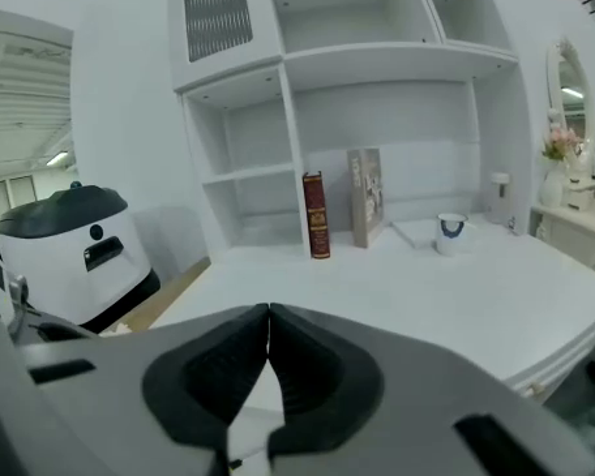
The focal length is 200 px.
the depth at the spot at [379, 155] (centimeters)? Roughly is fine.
61 cm

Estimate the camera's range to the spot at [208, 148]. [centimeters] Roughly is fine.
52 cm

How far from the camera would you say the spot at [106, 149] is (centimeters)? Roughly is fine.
72 cm

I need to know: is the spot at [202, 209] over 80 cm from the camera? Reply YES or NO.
NO

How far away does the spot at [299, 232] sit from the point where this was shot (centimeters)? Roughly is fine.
75 cm

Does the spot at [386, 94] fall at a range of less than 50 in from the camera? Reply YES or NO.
YES

